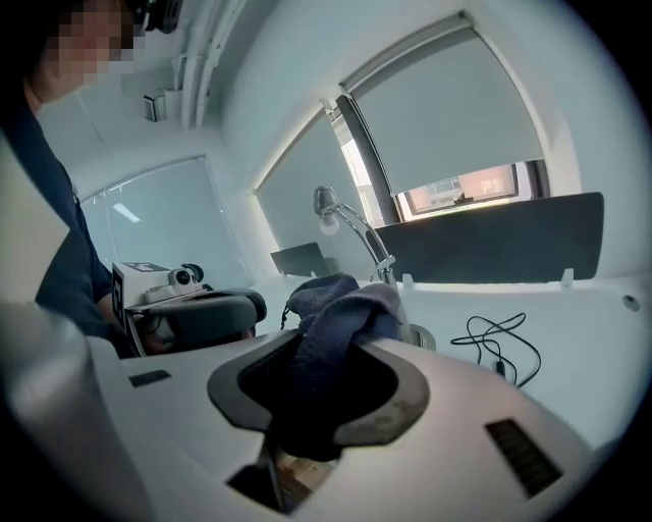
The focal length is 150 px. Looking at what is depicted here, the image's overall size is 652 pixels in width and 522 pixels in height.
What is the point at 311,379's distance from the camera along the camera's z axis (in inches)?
2.98

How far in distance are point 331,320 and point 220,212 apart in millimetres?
1907

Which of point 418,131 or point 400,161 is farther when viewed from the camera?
point 400,161

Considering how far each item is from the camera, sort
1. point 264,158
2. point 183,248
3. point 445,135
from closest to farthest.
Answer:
point 445,135 → point 264,158 → point 183,248

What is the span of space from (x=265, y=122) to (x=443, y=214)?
4.351 feet

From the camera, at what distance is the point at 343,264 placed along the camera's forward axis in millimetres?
1078

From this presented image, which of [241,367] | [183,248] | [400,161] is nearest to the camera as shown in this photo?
[241,367]

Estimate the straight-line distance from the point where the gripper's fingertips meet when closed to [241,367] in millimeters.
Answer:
60

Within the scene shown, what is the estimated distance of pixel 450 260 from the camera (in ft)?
1.35

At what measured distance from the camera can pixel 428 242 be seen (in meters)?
0.45

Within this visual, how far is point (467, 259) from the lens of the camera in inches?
14.58

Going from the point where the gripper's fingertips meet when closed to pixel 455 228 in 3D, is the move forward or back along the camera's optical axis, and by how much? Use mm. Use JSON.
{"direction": "forward", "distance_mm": 257}

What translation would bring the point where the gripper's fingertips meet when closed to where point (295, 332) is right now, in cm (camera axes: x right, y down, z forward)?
(-1.2, -0.3, -1.2)

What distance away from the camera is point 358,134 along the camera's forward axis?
0.71 metres

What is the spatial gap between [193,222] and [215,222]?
0.25 metres

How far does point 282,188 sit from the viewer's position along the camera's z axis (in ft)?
4.08

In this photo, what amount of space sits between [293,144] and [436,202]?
104.2 centimetres

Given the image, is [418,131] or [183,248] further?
[183,248]

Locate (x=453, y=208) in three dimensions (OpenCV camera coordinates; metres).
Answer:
(0.795, -0.302, 0.754)

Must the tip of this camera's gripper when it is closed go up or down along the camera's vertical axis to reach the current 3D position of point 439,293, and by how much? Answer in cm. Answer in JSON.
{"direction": "down", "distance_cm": 7.1}

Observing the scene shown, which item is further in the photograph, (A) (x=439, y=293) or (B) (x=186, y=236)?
(B) (x=186, y=236)

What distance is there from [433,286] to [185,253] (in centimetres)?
201.4

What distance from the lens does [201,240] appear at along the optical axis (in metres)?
1.38

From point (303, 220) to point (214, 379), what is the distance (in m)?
1.24

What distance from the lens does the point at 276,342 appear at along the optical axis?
0.08m

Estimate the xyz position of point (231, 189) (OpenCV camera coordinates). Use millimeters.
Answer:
(-1086, -803, 1551)

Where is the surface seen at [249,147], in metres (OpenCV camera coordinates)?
(-0.708, -1.037, 1.173)
